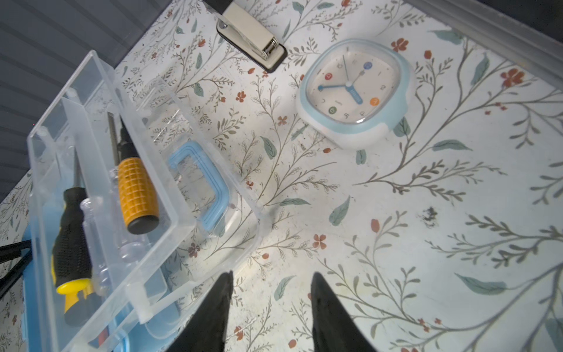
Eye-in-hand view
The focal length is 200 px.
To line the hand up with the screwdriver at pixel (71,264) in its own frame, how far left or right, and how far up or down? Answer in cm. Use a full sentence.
To line the gripper up with the screwdriver at pixel (71,264) in its own frame, it should move 14.4 centimeters left and 3.4 centimeters down.

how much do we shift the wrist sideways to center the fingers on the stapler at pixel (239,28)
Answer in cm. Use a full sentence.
The TCP must translate sideways to align with the stapler at pixel (239,28), by 3.8 centimeters left.

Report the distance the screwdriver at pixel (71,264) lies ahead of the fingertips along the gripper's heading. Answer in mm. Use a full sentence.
The axial distance from the jaws to the screwdriver at pixel (71,264) is 40 millimeters.

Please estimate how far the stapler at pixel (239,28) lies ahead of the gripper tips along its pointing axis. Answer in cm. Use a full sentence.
The gripper's remaining advance to be level with the stapler at pixel (239,28) is 24.4 centimeters.

